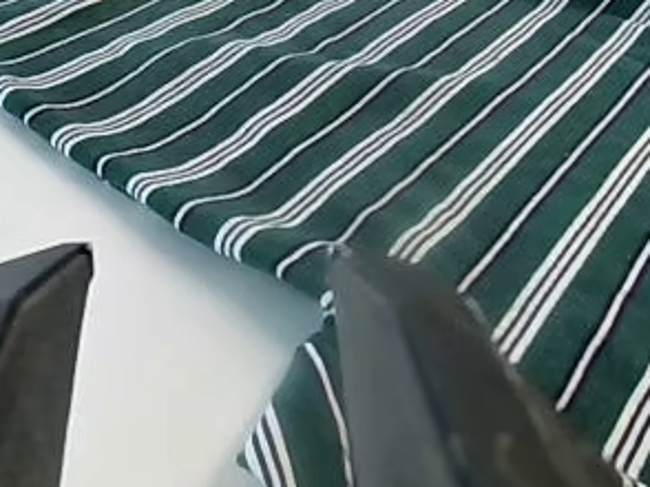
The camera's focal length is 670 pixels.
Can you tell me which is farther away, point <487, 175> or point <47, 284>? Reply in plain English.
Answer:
My answer is point <487, 175>.
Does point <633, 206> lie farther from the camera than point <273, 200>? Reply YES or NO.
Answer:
YES.
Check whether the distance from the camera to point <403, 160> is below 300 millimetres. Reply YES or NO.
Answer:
YES.
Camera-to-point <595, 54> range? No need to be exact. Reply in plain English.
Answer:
Maybe 323 millimetres.
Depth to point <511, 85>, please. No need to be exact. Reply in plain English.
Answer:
Approximately 291 millimetres.
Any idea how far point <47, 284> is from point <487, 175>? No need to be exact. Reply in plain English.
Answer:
Roughly 194 millimetres.
